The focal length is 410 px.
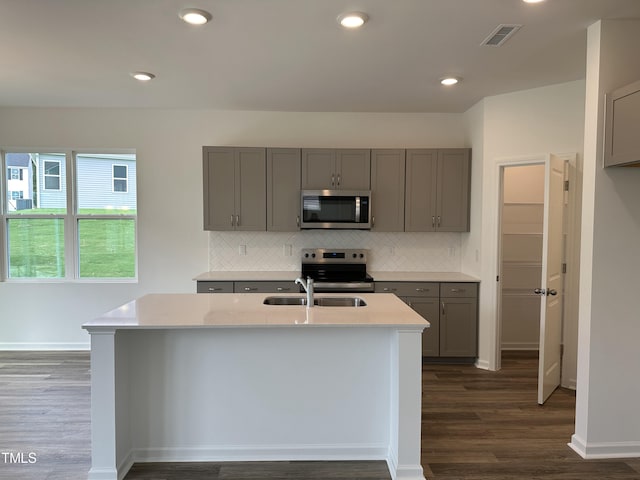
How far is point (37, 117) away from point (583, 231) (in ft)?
17.9

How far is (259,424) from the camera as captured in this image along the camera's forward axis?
2.54 metres

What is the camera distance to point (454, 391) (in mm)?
3615

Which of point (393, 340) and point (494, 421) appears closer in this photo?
point (393, 340)

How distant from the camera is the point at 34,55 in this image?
10.2ft

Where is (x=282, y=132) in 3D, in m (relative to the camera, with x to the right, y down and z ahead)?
(-0.43, -1.25, 4.74)

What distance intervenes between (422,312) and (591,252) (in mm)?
1929

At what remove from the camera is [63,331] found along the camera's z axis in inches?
185

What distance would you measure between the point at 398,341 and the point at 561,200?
7.01 ft

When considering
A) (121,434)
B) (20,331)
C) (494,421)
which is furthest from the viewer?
(20,331)

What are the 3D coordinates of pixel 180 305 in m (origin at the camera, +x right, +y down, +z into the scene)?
(-0.93, 0.44, 2.74)

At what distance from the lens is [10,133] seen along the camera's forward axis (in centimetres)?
461

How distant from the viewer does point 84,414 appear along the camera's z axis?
3119 mm

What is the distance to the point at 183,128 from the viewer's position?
472cm

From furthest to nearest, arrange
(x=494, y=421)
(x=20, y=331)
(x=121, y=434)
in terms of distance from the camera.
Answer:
(x=20, y=331) > (x=494, y=421) > (x=121, y=434)

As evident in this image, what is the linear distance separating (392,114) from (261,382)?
3446 mm

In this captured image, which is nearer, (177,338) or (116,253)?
(177,338)

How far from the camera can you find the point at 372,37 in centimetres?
275

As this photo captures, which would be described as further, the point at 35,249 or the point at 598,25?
the point at 35,249

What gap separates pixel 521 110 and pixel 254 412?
11.8 ft

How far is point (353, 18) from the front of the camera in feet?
8.11

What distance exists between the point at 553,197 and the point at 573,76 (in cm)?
111

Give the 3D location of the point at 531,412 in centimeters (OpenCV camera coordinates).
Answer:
(167, 136, 323)
